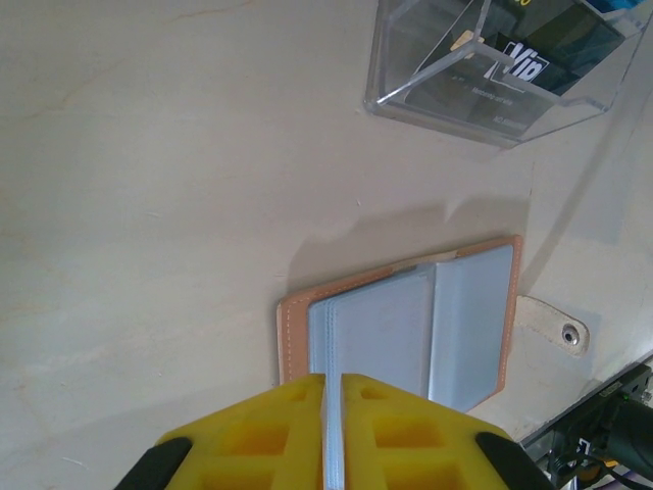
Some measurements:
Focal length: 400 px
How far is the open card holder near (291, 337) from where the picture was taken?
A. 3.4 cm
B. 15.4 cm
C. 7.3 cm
B
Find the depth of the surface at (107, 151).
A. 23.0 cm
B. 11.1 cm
B
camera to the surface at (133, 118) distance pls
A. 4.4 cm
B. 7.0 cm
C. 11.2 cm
C
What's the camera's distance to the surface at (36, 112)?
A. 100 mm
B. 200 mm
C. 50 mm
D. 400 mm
A
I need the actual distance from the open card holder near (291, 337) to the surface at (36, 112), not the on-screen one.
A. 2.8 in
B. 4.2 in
B
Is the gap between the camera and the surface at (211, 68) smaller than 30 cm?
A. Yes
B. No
A
